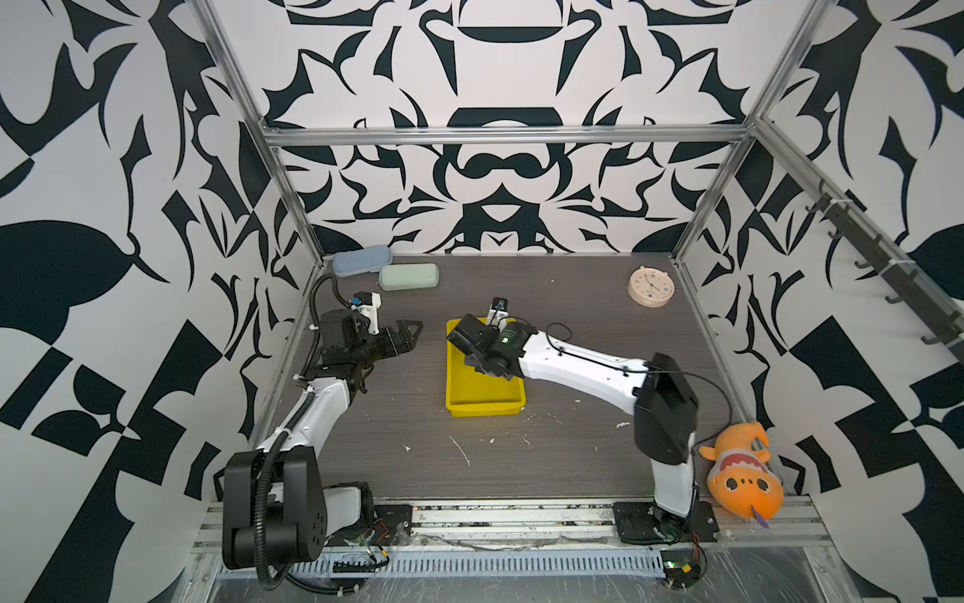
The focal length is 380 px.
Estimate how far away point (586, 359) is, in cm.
54.3
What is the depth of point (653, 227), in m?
1.206
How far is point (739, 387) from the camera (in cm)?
99.9
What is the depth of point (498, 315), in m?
0.778
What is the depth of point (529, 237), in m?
1.233
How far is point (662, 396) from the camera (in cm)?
53.6
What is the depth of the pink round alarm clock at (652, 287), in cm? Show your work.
Real size ≈ 14.0 cm
Edge pixels: (628, 287), (676, 287)
Apparent size = 676 − 628 = 48 px
Depth = focal length × real size ÷ apparent size = 380 × 14.0 ÷ 48 = 110.8 cm
